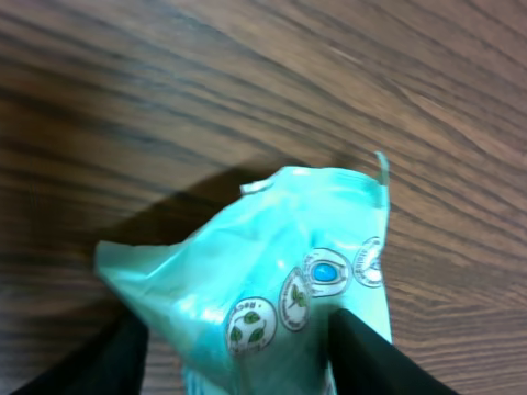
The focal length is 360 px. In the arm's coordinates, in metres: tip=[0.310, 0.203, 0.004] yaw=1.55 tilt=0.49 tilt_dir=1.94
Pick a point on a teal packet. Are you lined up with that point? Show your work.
Teal packet: pixel (236, 291)
Going straight down, the gripper lands at: (236, 326)
Offset right in the picture ≈ -0.004 m
Offset up in the picture ≈ 0.017 m
Picture right, in the arm's axes = (cos(yaw), sin(yaw)) = (cos(1.55), sin(1.55)) = (0.021, 1.000)
Picture up, in the arm's axes = (-sin(yaw), cos(yaw)) = (-1.000, 0.021)
Move = offset right × picture right + offset up × picture up = -0.004 × (0.021, 1.000) + 0.017 × (-1.000, 0.021) = (-0.017, -0.004) m
Goal = tip + move = (0.310, 0.203) + (-0.017, -0.004) = (0.293, 0.199) m
Distance to move = √((-0.017)² + (-0.004)²) = 0.017 m
Lined up (within 0.02 m)? 0.017 < 0.02, so yes
